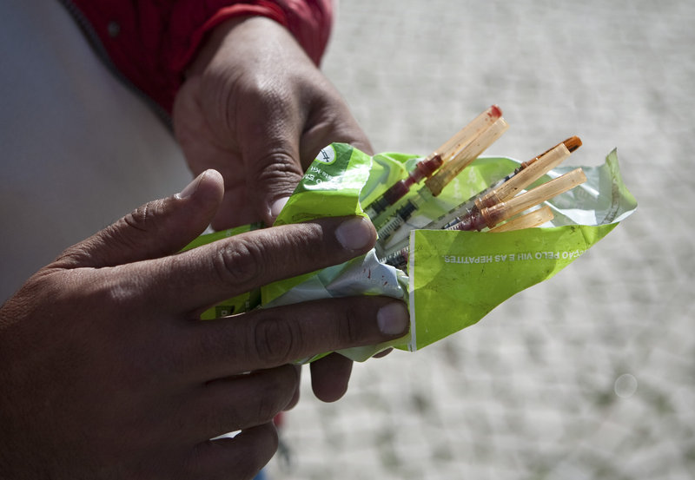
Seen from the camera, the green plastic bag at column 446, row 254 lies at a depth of 354 mm.
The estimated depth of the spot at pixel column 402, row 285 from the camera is 355 mm.
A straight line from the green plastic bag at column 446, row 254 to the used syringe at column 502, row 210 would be 32 mm long.
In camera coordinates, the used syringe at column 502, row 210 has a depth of 362 mm.
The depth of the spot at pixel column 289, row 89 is 426 mm.
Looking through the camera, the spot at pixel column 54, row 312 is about 321 mm away.
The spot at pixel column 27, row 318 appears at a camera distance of 324 mm.
